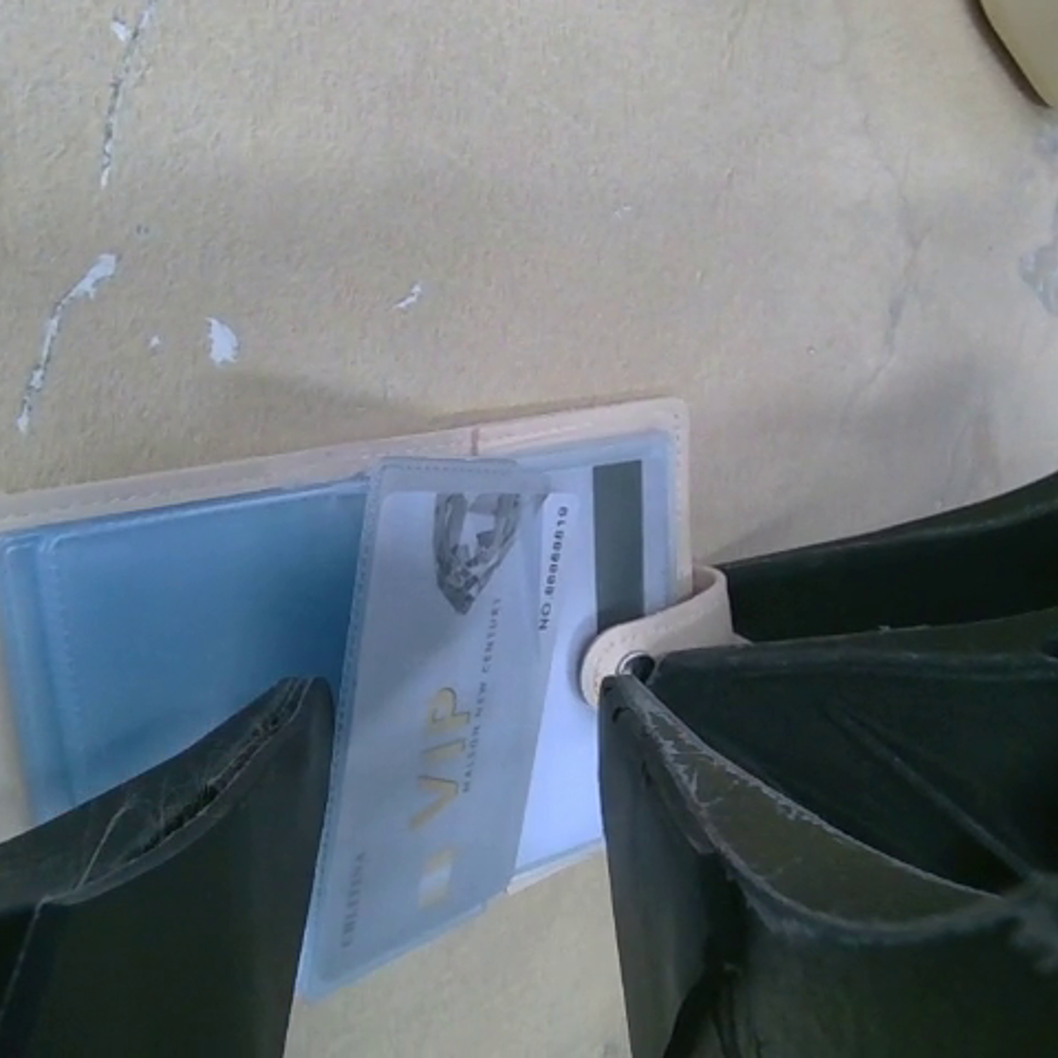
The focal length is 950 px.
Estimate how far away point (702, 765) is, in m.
0.103
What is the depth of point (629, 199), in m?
0.201
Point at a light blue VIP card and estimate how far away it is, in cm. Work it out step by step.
Position in the image: (446, 728)
Edge pixels: (408, 946), (473, 459)
Size in the image = √((473 - 408)² + (946 - 459)²) = 491 px
Actual size ≈ 9.5 cm
Depth = focal length × actual size / size in the image = 950 × 9.5 / 491 = 18.4 cm
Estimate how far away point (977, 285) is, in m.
0.280
